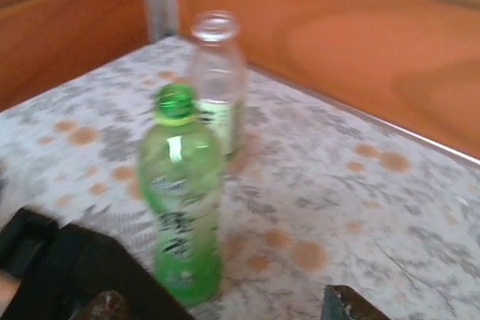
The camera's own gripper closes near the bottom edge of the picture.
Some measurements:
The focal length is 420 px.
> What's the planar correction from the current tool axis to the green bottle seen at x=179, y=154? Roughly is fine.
Move 3 centimeters left and 5 centimeters down.
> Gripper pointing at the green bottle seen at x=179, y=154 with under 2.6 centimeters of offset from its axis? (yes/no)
no
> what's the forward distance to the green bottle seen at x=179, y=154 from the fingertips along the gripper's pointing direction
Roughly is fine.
Looks like 18 centimeters.
